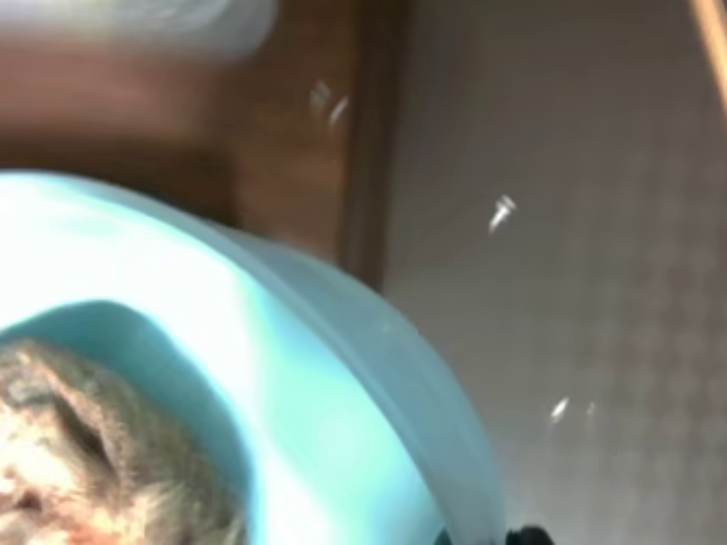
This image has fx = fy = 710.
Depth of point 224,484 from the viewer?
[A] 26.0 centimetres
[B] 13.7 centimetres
B
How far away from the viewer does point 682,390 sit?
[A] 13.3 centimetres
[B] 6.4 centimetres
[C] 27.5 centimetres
C
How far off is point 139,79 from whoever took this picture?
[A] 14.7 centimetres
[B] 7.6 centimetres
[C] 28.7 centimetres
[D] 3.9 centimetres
C
